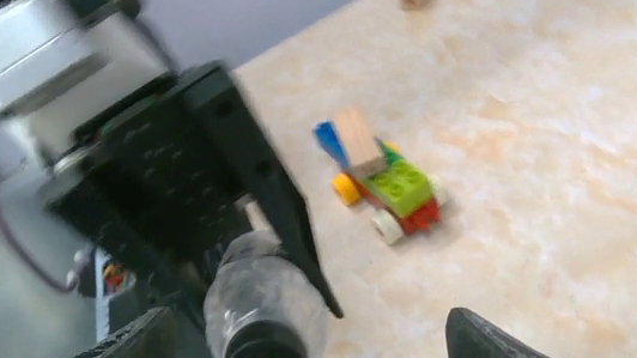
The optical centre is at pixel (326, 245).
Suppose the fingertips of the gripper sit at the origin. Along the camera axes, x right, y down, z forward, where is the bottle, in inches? -0.8, 0.1, 2.0
